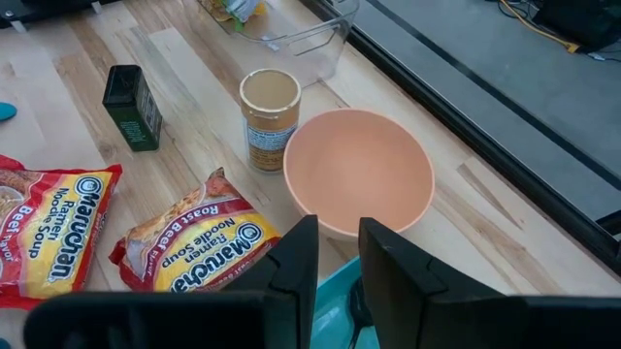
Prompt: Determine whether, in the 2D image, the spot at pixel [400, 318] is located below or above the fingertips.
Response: below

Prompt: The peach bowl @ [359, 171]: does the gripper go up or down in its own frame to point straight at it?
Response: down

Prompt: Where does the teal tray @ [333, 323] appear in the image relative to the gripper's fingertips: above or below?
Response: below

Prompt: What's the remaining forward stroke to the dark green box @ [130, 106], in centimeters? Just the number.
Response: 22.0

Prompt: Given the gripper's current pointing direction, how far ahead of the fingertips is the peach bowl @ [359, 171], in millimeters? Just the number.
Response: 255

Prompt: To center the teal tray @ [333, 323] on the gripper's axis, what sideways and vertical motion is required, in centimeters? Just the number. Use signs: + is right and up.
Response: [1.0, -17.6]

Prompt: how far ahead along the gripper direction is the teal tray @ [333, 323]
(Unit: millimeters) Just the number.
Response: 130

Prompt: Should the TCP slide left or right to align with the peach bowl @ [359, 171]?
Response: right

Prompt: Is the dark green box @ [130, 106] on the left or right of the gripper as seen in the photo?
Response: left

